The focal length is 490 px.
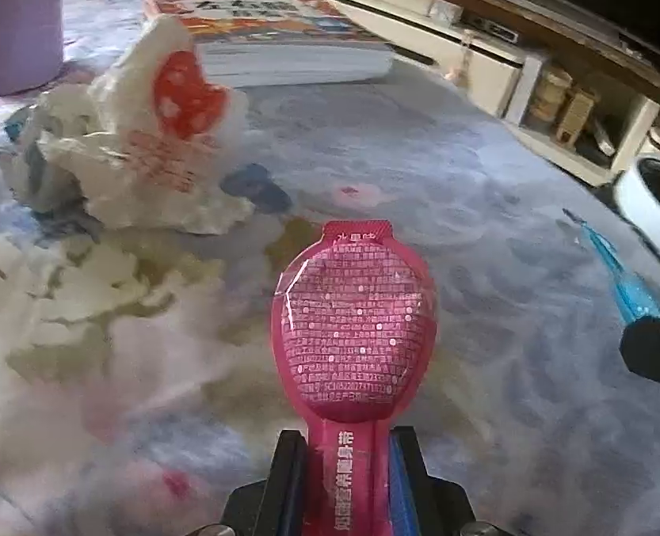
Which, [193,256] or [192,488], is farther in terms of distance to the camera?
[193,256]

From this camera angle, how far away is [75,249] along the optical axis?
176mm

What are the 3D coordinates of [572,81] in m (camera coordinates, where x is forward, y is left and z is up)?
(1.216, -0.673, 0.546)

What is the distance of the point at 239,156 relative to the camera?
0.805 ft

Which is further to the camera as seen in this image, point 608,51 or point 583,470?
point 608,51

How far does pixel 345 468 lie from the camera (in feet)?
0.346

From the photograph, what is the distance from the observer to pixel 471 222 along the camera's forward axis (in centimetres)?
23.3

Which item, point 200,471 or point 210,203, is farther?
point 210,203

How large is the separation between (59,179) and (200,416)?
4.58 inches

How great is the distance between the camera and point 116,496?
0.377ft

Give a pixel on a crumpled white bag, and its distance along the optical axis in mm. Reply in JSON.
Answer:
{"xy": [150, 150], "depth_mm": 171}

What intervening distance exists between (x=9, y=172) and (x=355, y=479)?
0.604 ft

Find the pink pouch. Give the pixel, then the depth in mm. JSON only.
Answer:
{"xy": [352, 332], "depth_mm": 128}

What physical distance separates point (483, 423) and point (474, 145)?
0.199m

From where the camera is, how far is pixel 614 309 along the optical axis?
20.9 centimetres

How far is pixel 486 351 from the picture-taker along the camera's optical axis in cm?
17.8

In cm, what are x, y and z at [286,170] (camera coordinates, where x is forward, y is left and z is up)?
(24.3, 2.2, 4.8)

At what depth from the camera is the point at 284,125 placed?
0.277m

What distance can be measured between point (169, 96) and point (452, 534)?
0.167 metres
